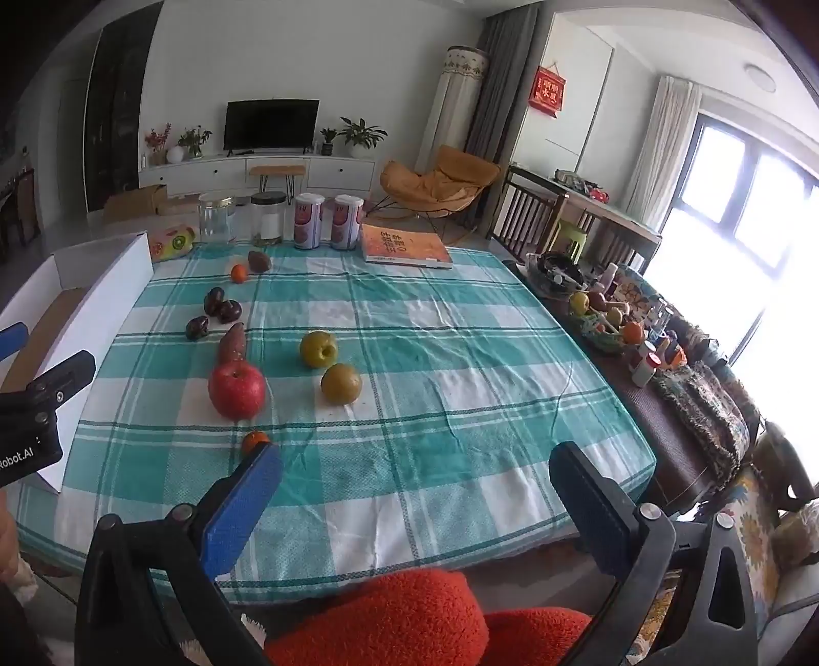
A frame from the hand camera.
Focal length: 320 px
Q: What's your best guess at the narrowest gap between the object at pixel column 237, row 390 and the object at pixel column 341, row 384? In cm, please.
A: Approx. 6.3 cm
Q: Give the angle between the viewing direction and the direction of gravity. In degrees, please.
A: Approx. 54°
